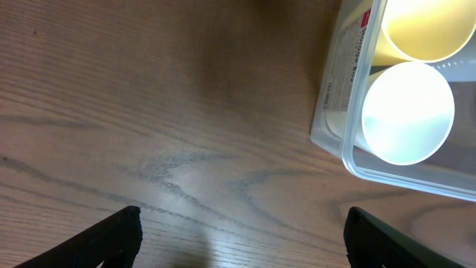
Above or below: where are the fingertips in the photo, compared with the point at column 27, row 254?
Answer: In the photo, the fingertips are above the point at column 27, row 254.
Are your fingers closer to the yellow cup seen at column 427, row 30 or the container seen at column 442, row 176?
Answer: Should be the yellow cup.
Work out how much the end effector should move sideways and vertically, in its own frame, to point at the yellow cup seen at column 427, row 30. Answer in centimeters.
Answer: Aligning the claw with the yellow cup seen at column 427, row 30 in the gripper's frame takes 15.4 cm right and 6.4 cm up.
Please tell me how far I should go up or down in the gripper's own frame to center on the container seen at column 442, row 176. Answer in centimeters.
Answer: For the arm to point straight at the container seen at column 442, row 176, its up/down shift in the tool frame is 9.9 cm down.
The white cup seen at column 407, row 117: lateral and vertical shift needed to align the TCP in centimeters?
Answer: Move the gripper 13.2 cm right and 0.2 cm up.
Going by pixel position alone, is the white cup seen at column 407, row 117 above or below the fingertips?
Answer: The white cup seen at column 407, row 117 appears above the fingertips in the picture.
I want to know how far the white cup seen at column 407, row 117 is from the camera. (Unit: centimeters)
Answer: Close to 18.9 cm.
